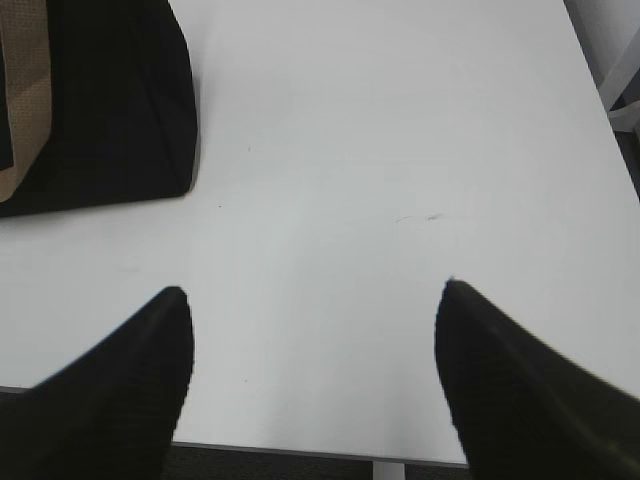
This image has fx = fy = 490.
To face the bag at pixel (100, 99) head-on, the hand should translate 5.5 inches to the left and 0.5 inches up.
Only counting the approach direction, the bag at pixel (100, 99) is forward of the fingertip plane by 9.3 inches.
